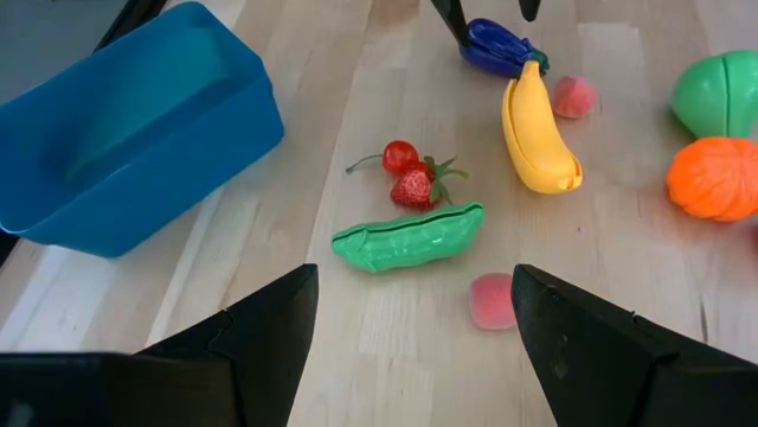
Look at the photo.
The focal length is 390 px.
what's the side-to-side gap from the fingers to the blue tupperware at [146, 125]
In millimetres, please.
222 mm to the left.

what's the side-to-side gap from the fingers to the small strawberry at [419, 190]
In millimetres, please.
13 mm to the right.

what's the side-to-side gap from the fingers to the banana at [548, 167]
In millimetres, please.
87 mm to the right.

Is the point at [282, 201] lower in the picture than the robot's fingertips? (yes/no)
No.

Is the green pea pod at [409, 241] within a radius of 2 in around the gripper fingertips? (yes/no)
No.

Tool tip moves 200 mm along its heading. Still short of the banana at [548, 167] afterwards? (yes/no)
No.

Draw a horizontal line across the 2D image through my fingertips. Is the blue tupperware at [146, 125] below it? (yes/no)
No.

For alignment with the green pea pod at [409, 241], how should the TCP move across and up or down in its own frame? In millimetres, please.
5 mm to the right, then 34 mm down.

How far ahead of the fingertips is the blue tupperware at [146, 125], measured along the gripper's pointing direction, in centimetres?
25 cm.

